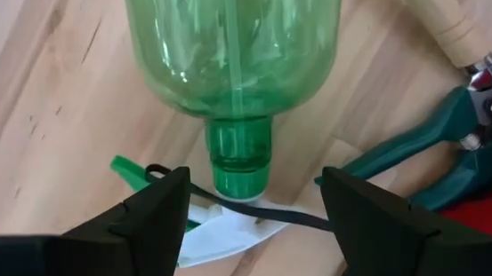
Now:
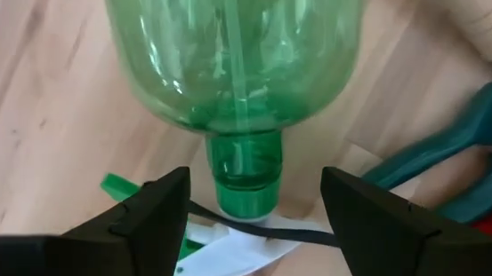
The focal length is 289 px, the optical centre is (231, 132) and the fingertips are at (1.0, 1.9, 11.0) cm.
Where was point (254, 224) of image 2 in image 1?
[246, 204]
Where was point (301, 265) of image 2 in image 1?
[289, 245]
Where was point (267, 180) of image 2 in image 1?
[258, 163]
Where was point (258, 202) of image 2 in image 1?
[250, 184]
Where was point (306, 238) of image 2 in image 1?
[293, 219]
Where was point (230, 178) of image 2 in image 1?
[226, 161]
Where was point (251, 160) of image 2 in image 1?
[245, 144]
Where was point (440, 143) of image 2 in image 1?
[413, 138]
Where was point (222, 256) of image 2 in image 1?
[217, 234]
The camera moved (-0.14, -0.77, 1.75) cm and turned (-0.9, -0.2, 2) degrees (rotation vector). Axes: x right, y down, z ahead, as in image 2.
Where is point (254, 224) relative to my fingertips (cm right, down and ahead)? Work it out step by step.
In image 1: (246, 204)
Lens distortion: small
With the camera's turn undone = (246, 204) rotated by (0.9, 0.2, -2) degrees = (249, 199)
Parallax in y = 199 - 224 = -25 px
Pixels from centre = 199 - 132 = 67 px
Depth = (focal length * move down - pixels from centre * move ahead) / parallax = (289 * (-0.77) - 67 * 1.75) / (-25) = (-222.53 - 117.25) / (-25) = -339.78 / (-25) = 13.6 cm
Right of the camera = (x - centre x) * depth / focal length = (254 - 231) * 13.6 / 289 = 1.1 cm
Down from the camera = (y - centre y) * depth / focal length = (224 - 132) * 13.6 / 289 = 4.3 cm
From the fingertips = (right, down, depth) - fingertips = (1.1, 4.3, 13.6) - (1.0, 1.9, 11.0) = (0.1, 2.4, 2.6) cm
Between the fingers? no
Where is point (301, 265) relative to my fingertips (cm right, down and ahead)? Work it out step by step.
In image 1: (289, 245)
Lens distortion: small
With the camera's turn undone = (289, 245) rotated by (0.9, 0.2, -2) degrees = (294, 238)
Parallax in y = 238 - 265 = -27 px
Pixels from centre = 238 - 132 = 106 px
Depth = (focal length * move down - pixels from centre * move ahead) / parallax = (289 * (-0.77) - 106 * 1.75) / (-27) = (-222.53 - 185.5) / (-27) = -408.03 / (-27) = 15.1 cm
Right of the camera ≈ 3.7 cm
Down from the camera ≈ 7.1 cm
From the fingertips = (right, down, depth) - fingertips = (3.7, 7.1, 15.1) - (1.0, 1.9, 11.0) = (2.7, 5.2, 4.1) cm
Between the fingers? no
